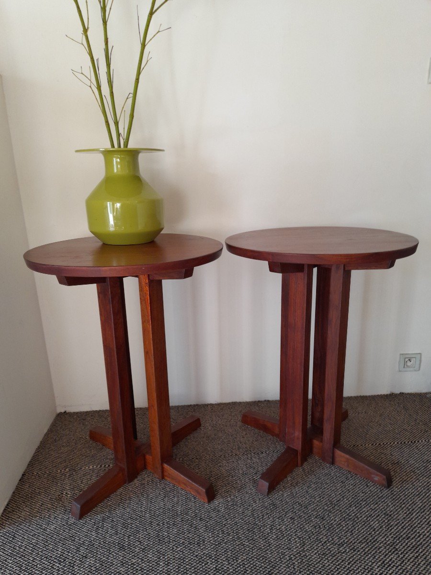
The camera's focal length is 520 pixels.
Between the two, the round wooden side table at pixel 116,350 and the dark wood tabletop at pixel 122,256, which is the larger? the round wooden side table
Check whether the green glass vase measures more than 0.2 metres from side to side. yes
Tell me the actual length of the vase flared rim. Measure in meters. 0.28 metres
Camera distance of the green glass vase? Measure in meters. 1.60 metres
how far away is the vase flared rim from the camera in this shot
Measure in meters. 1.62 metres
